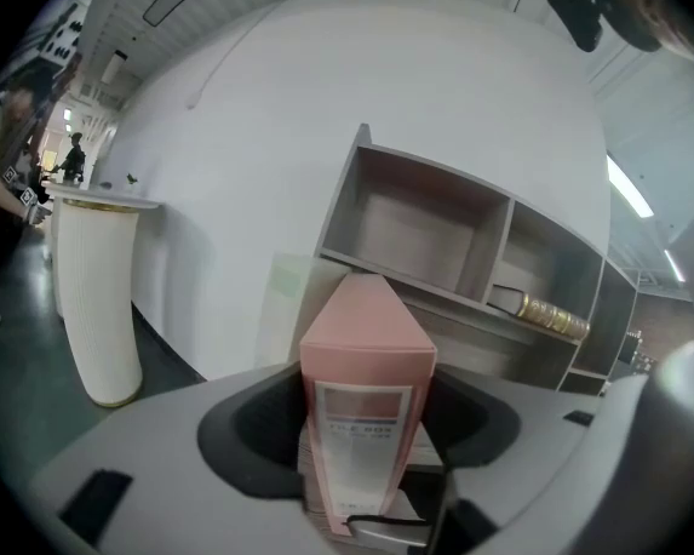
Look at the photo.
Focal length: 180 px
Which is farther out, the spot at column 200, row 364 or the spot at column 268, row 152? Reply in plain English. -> Farther: the spot at column 200, row 364
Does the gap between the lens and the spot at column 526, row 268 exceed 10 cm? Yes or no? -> yes
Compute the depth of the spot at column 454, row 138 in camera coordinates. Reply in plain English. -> 37.1 cm from the camera.
